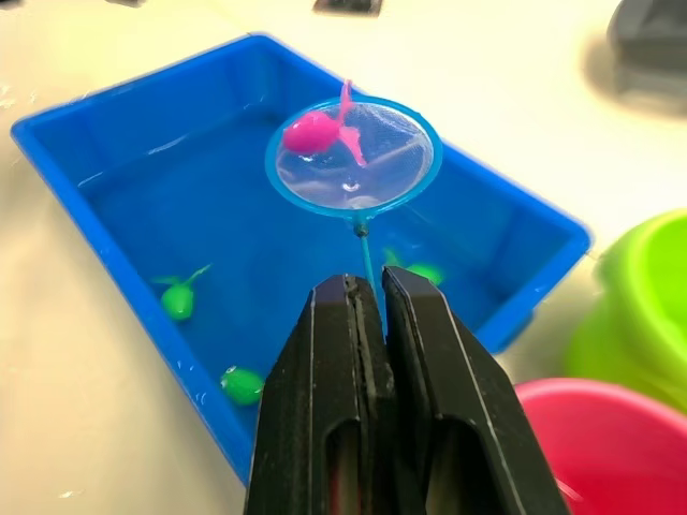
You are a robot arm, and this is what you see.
Which sits further from the lens, the pink fish at (316, 131) or point (529, 239)?
Answer: point (529, 239)
Tell me how far into the scene point (327, 288) sits, measured from the camera. Use centimetres. Leave out the unit.
Answer: 7.8
Range to point (201, 475)? Use centimetres. Leave out the unit.
Answer: 21.3
